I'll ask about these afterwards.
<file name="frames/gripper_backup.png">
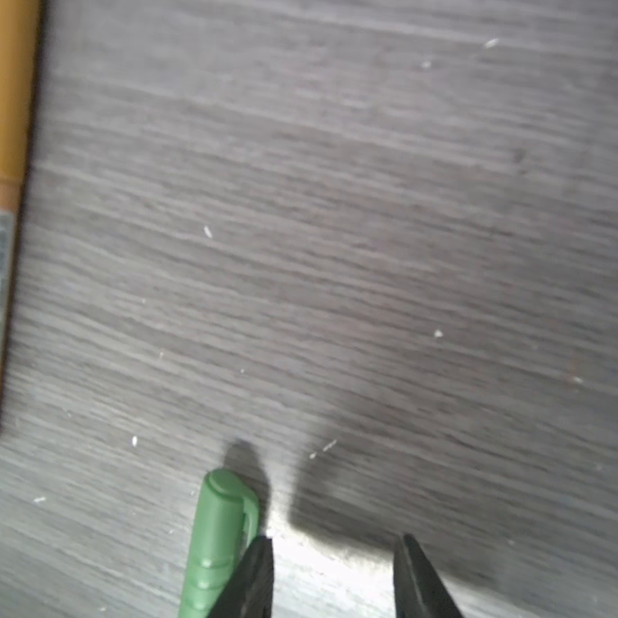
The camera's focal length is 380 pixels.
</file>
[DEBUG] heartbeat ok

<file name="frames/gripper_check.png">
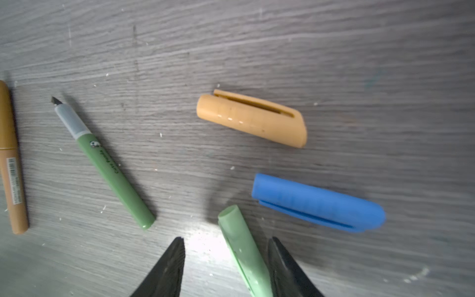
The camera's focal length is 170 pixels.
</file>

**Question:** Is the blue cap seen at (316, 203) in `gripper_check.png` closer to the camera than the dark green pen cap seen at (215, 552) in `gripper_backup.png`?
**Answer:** Yes.

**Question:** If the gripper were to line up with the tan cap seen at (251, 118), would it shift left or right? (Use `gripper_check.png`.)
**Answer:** right

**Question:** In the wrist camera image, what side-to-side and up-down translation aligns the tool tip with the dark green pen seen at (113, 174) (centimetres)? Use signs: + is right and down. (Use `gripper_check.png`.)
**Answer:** [-8.0, -1.9]

